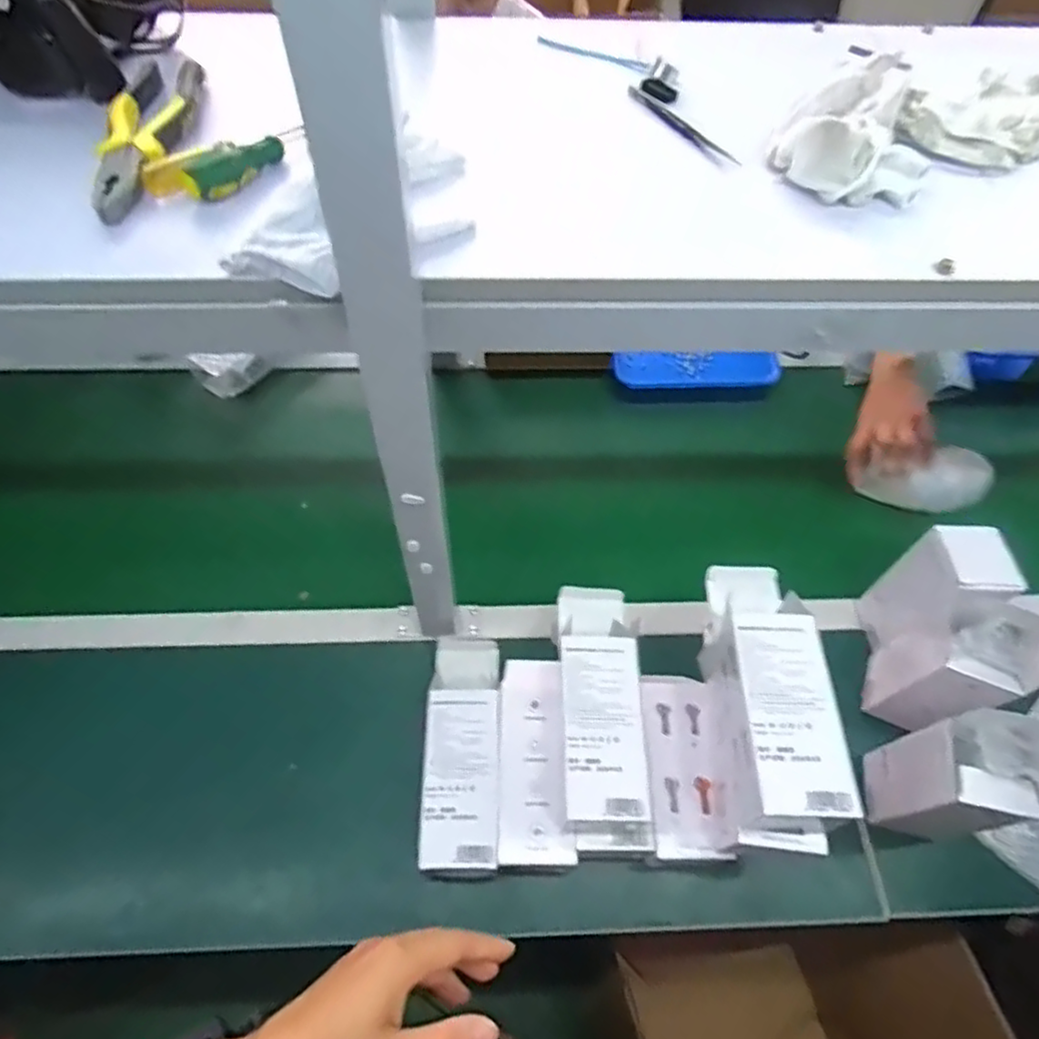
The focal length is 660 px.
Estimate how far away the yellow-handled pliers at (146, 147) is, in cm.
48.3
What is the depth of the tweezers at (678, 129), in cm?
51.9
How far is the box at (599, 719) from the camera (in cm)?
64.5
